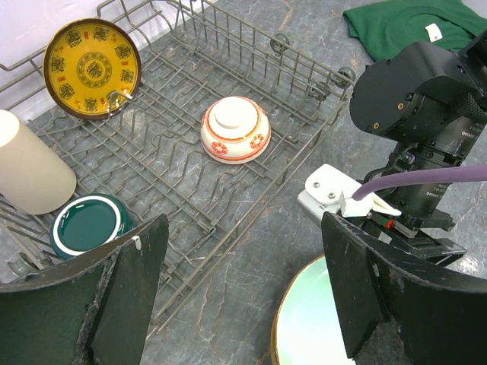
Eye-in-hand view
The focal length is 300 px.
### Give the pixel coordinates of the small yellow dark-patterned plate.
column 91, row 68

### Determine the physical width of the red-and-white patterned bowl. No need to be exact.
0.11 m.

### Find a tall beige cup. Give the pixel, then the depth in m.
column 27, row 172, 0.35 m

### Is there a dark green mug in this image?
Yes.

